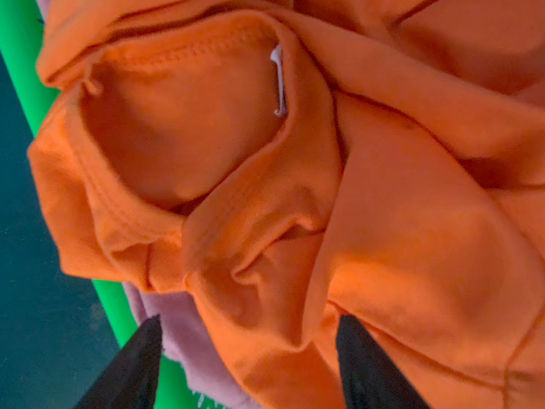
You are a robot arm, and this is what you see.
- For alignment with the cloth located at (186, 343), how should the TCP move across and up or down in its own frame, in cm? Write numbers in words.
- Two centimetres to the left and four centimetres down
